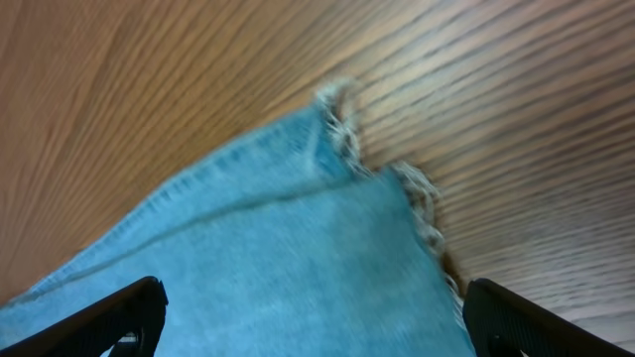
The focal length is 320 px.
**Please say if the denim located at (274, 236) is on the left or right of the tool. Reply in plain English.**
Confirmed: left.

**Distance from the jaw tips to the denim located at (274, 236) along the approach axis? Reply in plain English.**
11.5 centimeters forward.

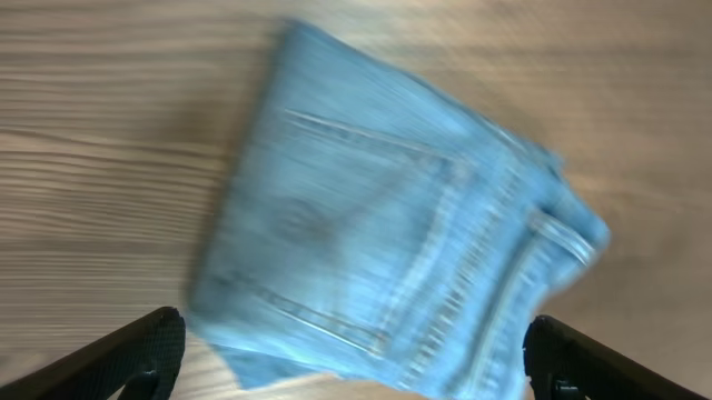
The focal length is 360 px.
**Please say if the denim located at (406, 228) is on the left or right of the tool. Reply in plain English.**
Confirmed: right.

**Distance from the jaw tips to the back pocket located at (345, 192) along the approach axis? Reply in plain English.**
13.5 centimeters forward.

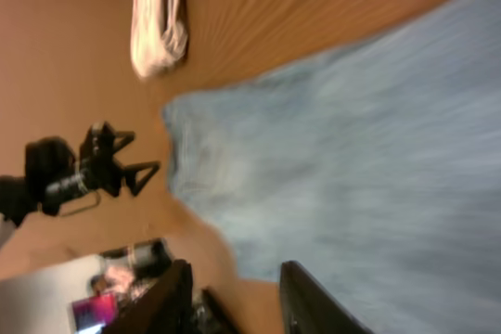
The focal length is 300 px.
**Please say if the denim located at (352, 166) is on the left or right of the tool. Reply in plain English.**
Confirmed: right.

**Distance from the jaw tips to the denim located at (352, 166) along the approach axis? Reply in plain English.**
14.2 centimeters forward.

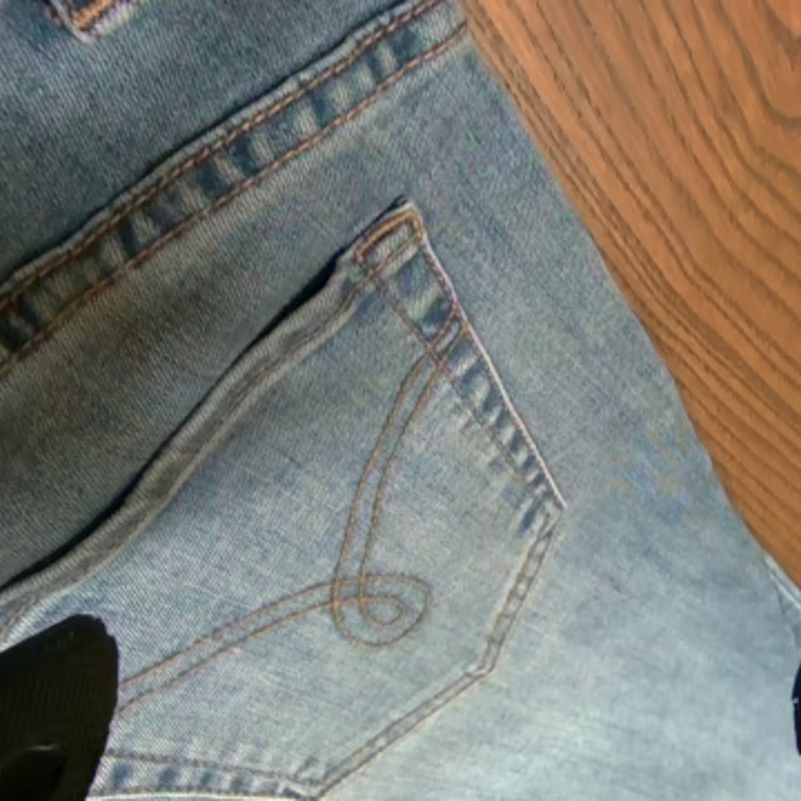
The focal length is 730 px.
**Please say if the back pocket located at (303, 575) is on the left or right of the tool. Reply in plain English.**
Confirmed: left.

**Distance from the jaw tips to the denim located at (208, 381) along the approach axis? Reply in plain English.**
7.3 centimeters forward.

